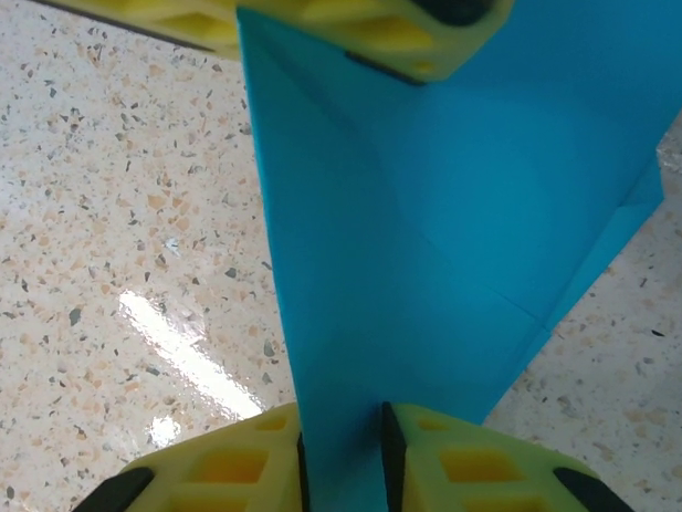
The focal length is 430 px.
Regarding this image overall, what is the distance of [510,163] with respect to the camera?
10.3 cm

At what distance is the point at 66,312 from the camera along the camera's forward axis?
125 millimetres

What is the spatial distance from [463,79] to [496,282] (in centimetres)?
4.9

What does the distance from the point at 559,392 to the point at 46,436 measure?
14.1 cm

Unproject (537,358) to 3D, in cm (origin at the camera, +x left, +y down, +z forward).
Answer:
(-4.9, 2.6, 10.7)

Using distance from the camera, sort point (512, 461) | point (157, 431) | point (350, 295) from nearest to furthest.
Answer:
point (512, 461), point (350, 295), point (157, 431)

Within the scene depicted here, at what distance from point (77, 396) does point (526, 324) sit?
0.125 meters

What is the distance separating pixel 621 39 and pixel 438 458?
0.103 m

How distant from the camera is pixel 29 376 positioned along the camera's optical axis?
12.5cm

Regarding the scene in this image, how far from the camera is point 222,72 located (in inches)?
4.84

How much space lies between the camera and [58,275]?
126 mm

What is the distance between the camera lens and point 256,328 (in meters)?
0.117

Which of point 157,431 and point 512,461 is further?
point 157,431

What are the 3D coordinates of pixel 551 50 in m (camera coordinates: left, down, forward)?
(-0.050, -0.049, 0.103)

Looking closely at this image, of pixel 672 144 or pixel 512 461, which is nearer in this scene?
pixel 512 461

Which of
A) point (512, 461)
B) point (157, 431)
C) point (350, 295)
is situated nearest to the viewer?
point (512, 461)

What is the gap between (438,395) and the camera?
4.13 inches

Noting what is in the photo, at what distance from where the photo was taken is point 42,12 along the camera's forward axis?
0.434 ft

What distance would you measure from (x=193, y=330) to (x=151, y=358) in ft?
0.049

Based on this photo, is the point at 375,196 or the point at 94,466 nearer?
the point at 375,196

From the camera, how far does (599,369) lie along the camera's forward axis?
0.105 meters

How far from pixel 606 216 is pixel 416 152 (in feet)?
0.162

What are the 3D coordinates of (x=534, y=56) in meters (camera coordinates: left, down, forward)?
(-0.046, -0.048, 0.103)
